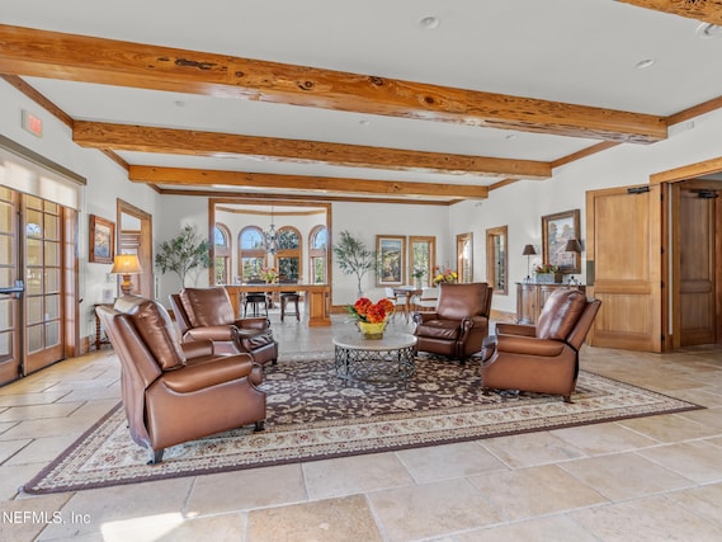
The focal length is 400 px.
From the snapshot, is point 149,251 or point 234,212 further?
point 234,212

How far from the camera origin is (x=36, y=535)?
167 cm

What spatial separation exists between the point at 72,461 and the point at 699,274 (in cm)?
741

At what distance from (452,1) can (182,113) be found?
10.9 ft

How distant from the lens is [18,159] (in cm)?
372

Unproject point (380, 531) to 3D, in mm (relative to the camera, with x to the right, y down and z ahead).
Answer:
(81, 1111, 1690)

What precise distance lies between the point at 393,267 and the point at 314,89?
23.6 ft

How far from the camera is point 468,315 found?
16.3 feet

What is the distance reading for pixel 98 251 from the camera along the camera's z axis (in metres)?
5.56

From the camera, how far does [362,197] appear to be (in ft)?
32.3

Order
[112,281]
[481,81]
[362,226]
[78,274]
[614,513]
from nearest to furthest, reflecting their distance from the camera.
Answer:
[614,513] → [481,81] → [78,274] → [112,281] → [362,226]

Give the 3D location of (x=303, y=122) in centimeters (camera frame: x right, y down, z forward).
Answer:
(-72, -187, 497)

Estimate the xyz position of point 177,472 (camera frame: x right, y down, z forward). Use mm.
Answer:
(-1011, 1107, 2162)

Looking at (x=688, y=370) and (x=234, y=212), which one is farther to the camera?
(x=234, y=212)

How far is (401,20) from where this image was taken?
2.86m

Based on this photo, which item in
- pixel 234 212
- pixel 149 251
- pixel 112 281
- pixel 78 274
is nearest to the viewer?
pixel 78 274

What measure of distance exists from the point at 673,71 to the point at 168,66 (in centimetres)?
447

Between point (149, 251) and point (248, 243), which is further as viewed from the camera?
point (248, 243)

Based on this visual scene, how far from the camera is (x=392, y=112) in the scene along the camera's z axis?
3.89 m

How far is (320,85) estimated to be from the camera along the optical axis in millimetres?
3530

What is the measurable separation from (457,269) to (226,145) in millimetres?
6899

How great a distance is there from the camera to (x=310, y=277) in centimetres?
1448

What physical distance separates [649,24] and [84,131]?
19.0 feet
